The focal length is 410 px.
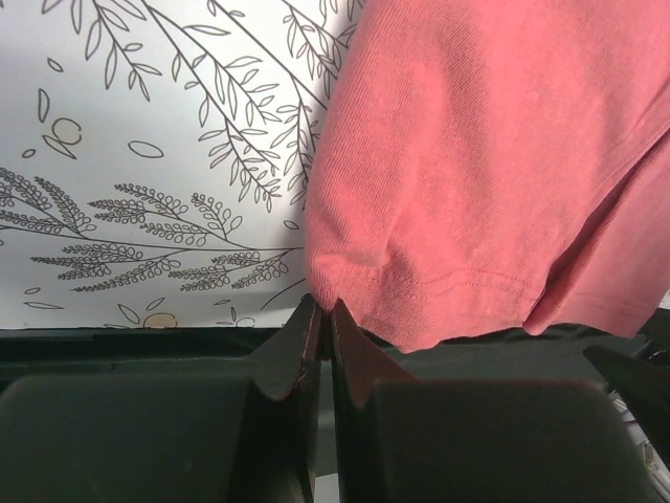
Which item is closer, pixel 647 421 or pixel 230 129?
pixel 230 129

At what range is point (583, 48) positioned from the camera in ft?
0.405

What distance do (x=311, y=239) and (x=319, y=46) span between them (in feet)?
0.173

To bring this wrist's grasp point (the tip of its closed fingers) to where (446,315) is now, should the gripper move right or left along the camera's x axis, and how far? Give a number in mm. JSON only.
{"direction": "right", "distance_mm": 51}

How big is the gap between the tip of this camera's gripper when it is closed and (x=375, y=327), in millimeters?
24

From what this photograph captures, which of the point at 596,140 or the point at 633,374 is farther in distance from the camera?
the point at 633,374

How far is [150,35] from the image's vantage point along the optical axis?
8.5 centimetres

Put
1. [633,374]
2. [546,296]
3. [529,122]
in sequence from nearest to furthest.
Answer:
1. [529,122]
2. [546,296]
3. [633,374]

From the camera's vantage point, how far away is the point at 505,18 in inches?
4.24

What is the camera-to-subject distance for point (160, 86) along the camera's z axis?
0.300ft

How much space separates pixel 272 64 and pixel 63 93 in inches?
1.80

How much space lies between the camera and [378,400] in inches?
1.29

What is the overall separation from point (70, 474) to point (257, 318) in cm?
12.1

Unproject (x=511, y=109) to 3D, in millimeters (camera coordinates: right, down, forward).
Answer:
(57, -45, 126)

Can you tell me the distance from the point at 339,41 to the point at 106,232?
78mm

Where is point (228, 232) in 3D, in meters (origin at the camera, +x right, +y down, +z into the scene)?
(-0.029, -0.007, 0.123)

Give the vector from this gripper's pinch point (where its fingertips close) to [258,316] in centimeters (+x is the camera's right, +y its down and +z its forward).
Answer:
(-2.4, 0.4, 0.0)

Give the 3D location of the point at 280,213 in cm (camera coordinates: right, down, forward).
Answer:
(-1.4, -1.3, 12.5)

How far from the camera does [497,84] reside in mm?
118

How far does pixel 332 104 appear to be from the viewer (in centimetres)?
10.5

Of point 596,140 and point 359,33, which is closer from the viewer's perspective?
point 359,33

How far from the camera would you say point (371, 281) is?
0.146 m

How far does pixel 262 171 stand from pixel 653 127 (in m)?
0.146

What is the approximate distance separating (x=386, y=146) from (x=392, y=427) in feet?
0.309

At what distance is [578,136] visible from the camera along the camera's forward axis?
0.144 meters

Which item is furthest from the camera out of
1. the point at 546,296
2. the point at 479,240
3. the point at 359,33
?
the point at 546,296

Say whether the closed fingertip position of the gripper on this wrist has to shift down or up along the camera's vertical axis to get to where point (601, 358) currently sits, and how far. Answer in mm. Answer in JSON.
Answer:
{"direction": "down", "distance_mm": 43}
